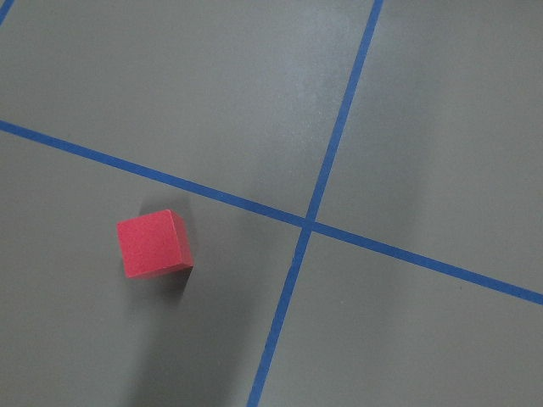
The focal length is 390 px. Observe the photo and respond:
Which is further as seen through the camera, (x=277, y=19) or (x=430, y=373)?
(x=277, y=19)

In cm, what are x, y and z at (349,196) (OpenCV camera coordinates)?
(7.9, -0.6, 40.1)

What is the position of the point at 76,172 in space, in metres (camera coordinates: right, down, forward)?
(-0.201, -0.031, 0.404)

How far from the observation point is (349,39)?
0.44 meters

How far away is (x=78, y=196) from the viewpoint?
40.0 cm

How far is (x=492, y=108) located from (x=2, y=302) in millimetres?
539

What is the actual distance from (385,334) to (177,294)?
204 millimetres

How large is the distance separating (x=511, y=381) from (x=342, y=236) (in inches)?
8.14

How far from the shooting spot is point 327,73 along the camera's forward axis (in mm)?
428

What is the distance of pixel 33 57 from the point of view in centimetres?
42.9

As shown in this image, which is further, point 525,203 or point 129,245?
point 525,203

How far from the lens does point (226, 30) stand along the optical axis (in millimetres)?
438

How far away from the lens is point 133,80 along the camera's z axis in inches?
16.72

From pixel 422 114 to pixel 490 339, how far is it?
23.5cm

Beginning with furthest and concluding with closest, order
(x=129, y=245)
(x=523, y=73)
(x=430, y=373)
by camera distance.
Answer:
1. (x=523, y=73)
2. (x=430, y=373)
3. (x=129, y=245)

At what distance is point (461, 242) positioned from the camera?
1.289 ft

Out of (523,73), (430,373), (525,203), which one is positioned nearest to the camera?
(430,373)

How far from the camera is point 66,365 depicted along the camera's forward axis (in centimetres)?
36.7

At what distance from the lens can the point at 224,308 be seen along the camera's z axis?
379 mm

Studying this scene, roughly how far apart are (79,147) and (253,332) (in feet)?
0.86

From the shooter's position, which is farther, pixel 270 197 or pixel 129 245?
pixel 270 197

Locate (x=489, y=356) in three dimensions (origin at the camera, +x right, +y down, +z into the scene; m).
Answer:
(0.208, 0.147, 0.372)

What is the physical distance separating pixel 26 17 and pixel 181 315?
0.38 metres
